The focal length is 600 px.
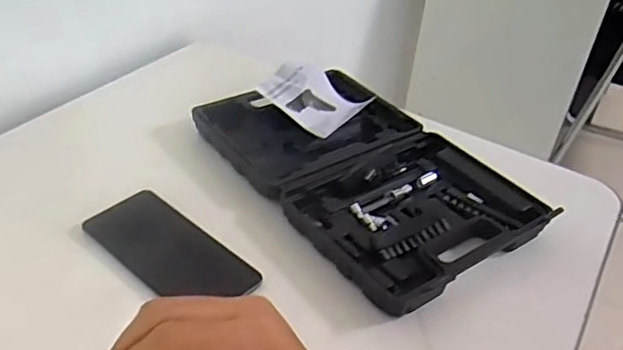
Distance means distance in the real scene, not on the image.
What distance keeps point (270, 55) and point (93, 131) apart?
33.42 inches

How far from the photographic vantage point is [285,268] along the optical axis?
1.729 ft

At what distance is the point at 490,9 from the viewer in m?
1.347

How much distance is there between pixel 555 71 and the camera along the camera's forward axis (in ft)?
4.414

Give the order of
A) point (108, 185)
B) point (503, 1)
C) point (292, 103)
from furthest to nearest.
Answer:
point (503, 1) → point (292, 103) → point (108, 185)

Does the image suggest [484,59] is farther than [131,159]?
Yes

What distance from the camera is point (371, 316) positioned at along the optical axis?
19.66 inches

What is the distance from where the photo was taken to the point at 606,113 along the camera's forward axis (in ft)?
6.671

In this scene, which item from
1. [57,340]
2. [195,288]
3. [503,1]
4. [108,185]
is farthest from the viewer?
[503,1]

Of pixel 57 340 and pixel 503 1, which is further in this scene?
pixel 503 1

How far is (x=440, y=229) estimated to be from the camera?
1.820ft

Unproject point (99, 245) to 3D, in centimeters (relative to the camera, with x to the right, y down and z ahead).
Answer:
(-18.6, 6.2, 53.1)

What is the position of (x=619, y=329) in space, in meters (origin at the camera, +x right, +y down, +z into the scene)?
(0.767, 0.386, 1.505)

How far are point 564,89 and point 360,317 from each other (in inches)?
41.44

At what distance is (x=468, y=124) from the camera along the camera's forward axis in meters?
1.487

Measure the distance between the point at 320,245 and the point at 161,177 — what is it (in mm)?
186

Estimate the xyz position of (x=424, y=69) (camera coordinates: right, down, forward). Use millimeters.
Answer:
(281, -262, 1500)

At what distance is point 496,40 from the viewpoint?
54.10 inches

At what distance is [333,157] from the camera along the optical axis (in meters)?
0.618

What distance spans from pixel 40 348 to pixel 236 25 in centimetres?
106.6

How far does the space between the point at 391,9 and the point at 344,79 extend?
81.2 centimetres

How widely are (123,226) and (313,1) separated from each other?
98.2 centimetres

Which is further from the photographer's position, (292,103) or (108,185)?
(292,103)
